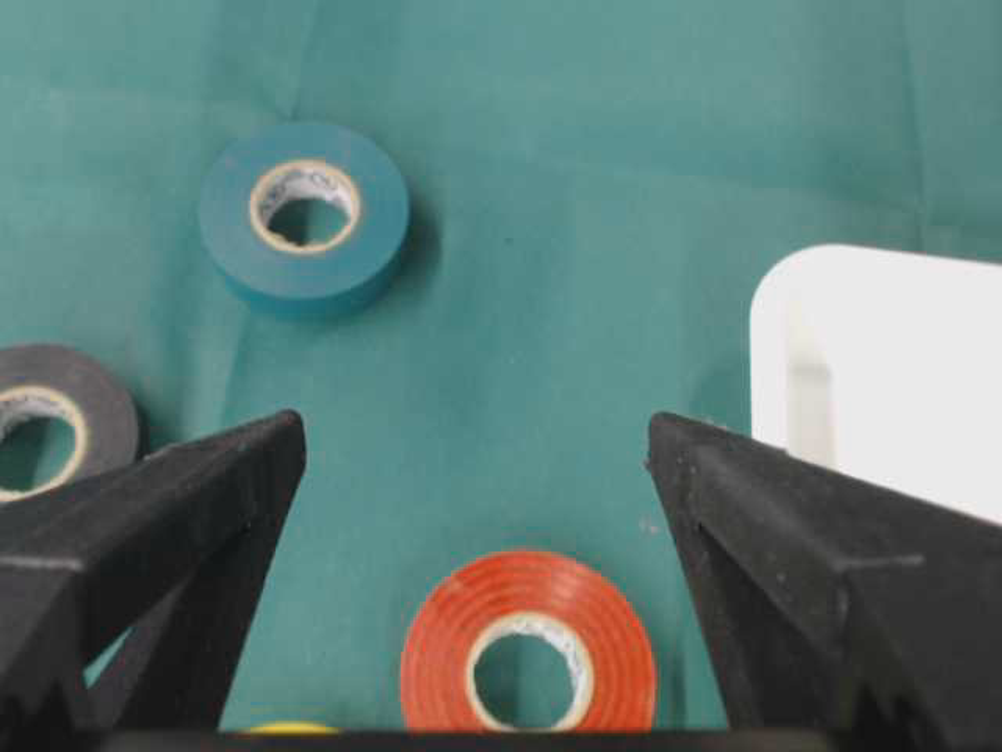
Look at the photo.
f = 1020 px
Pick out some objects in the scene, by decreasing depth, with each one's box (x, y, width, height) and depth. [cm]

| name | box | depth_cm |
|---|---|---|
| white plastic container | [750, 246, 252, 277] | 34.5 |
| blue tape roll | [199, 122, 210, 193] | 33.6 |
| black tape roll | [0, 345, 139, 158] | 30.4 |
| red tape roll | [401, 551, 255, 181] | 28.9 |

